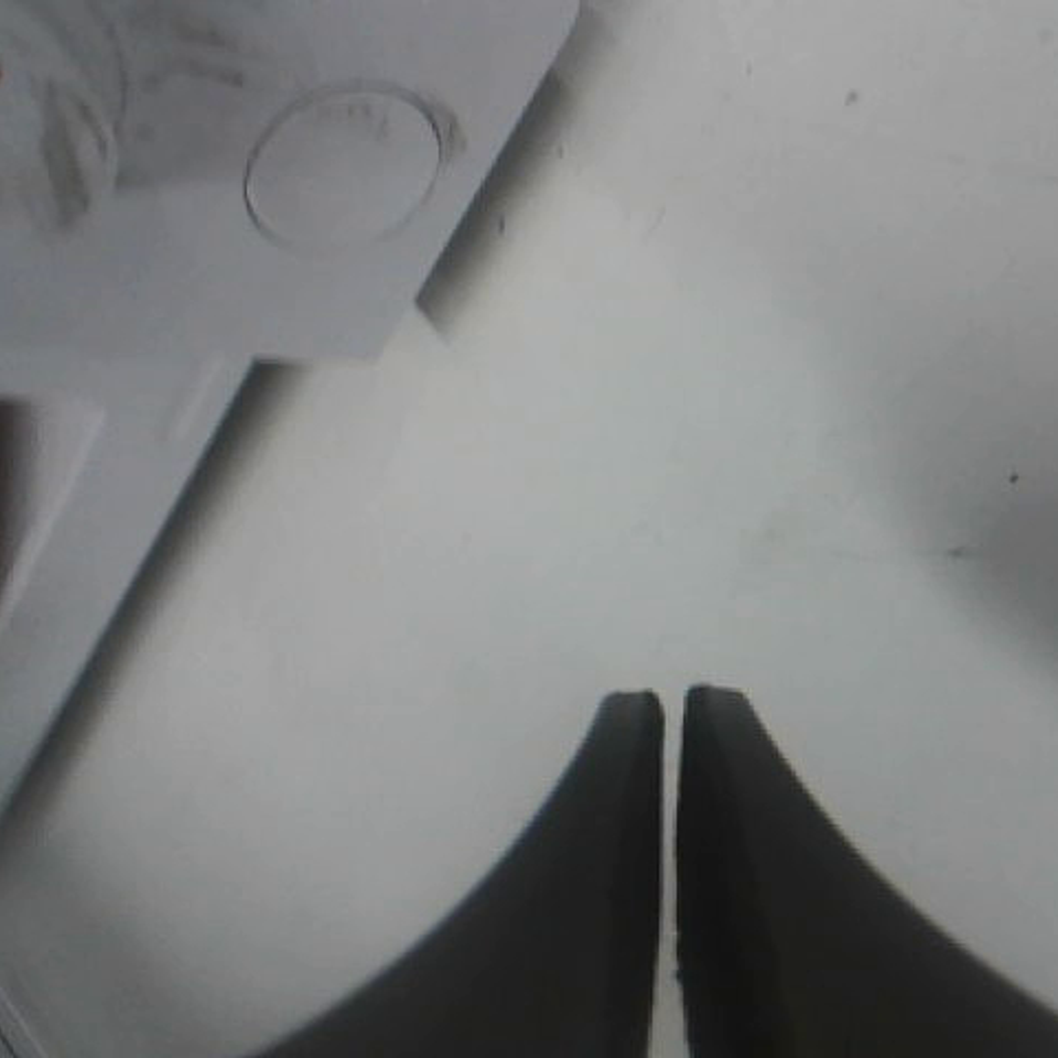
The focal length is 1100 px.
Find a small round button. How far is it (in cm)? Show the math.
Position in the image: (344, 166)
Opposite edges: (250, 168), (437, 168)
Size in the image = 437 - 250 = 187 px
Actual size ≈ 3.4 cm
Depth = focal length × actual size / size in the image = 1100 × 3.4 / 187 = 20.0 cm
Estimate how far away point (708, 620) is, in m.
0.205
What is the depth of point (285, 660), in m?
0.290
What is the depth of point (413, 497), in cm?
25.8
